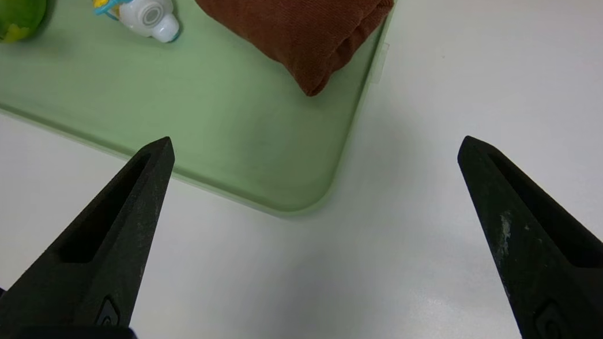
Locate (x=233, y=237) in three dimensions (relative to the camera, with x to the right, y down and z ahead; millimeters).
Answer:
(-50, 50, 272)

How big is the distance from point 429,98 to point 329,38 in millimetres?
86

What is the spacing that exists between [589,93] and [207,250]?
27.4 cm

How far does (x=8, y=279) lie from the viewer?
1.009 ft

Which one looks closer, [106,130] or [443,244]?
[443,244]

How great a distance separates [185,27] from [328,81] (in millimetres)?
131

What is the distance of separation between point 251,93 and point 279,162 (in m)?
0.059

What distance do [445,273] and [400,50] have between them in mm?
154

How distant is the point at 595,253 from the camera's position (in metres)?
0.076

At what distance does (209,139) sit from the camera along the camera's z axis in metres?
0.285

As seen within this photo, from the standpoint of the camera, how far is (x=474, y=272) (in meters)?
0.238

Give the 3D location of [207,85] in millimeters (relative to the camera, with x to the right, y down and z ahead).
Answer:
(-75, -67, 292)

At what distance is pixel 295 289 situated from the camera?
0.259m

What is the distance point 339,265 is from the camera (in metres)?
0.255

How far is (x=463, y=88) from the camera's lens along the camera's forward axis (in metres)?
0.256

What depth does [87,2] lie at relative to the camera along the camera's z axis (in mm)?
330

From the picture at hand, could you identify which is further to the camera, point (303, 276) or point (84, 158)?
point (84, 158)

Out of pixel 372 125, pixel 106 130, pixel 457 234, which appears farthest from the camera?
pixel 106 130

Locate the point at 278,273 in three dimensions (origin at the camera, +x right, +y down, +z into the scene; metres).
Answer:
(-0.016, 0.073, 0.262)

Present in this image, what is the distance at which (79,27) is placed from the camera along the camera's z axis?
0.328 m

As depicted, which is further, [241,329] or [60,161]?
[60,161]

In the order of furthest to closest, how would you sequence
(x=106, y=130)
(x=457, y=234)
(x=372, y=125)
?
(x=106, y=130) → (x=372, y=125) → (x=457, y=234)

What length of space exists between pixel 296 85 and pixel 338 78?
1.25 inches
